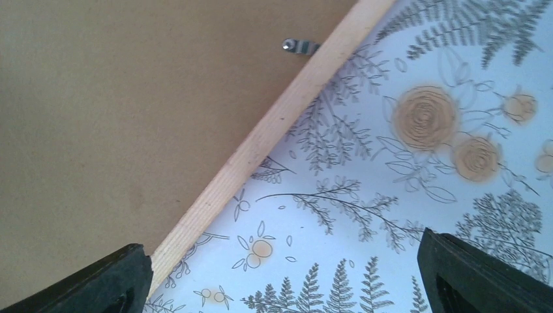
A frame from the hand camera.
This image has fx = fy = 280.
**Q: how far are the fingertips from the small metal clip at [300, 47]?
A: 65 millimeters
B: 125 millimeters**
B: 125 millimeters

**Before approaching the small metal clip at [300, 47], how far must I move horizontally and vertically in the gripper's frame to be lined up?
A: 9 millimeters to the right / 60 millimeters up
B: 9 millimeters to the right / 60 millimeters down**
A: 9 millimeters to the right / 60 millimeters up

